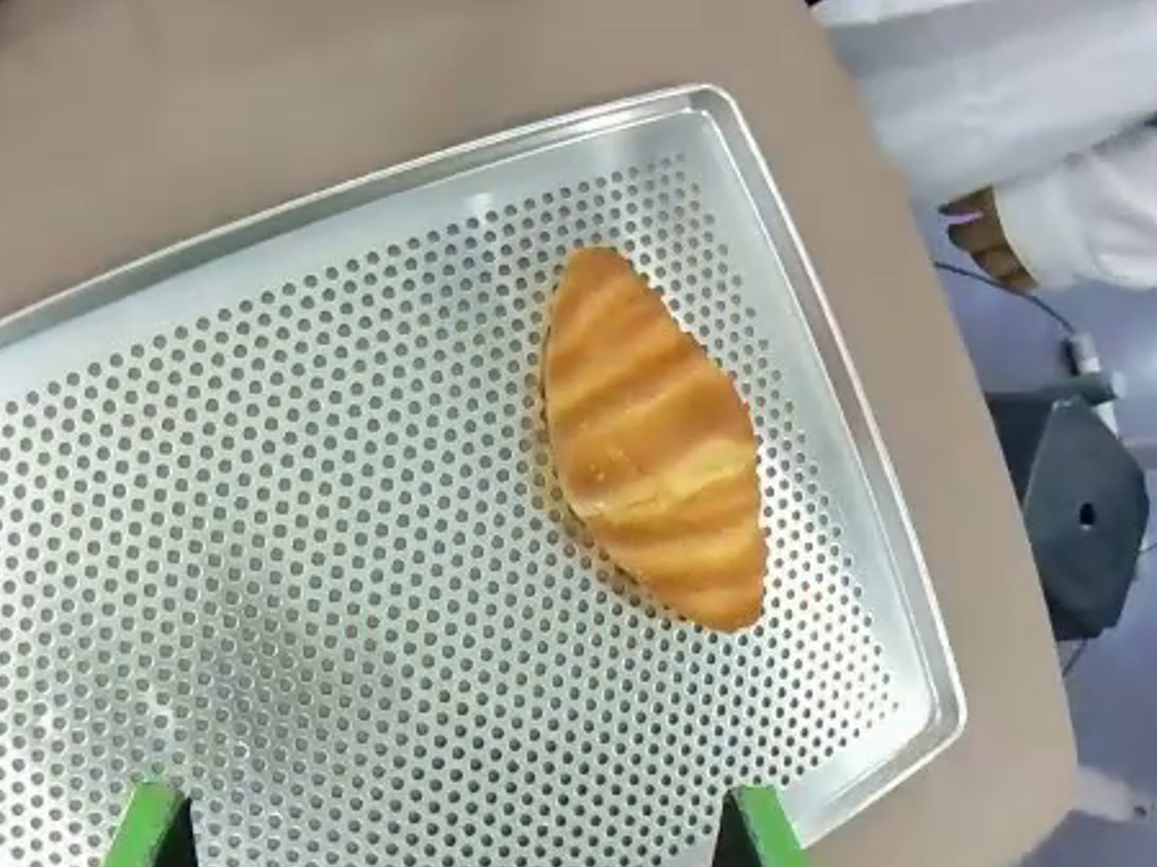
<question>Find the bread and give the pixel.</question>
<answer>x=651, y=436</answer>
